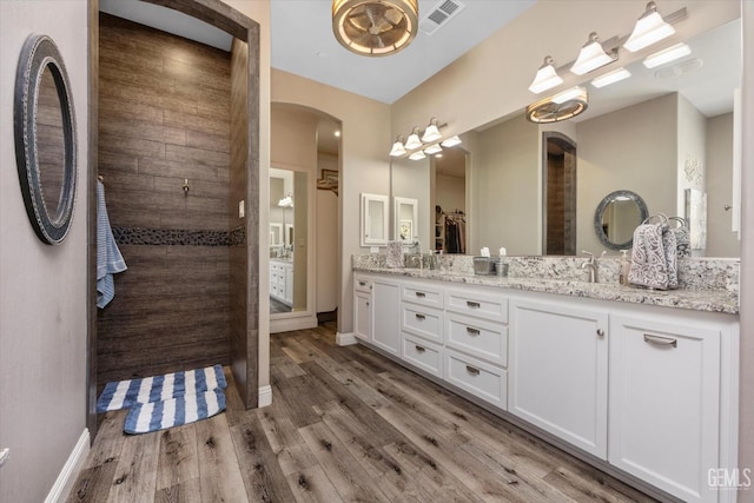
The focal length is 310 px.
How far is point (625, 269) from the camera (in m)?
1.738
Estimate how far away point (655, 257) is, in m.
1.552
